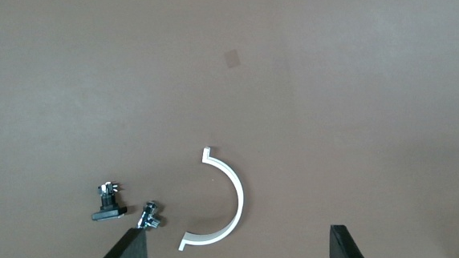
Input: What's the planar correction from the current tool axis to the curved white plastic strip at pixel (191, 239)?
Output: It's 11 centimeters to the left and 20 centimeters down in the gripper's frame.
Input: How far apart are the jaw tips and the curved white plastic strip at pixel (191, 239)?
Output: Distance is 45 centimeters.
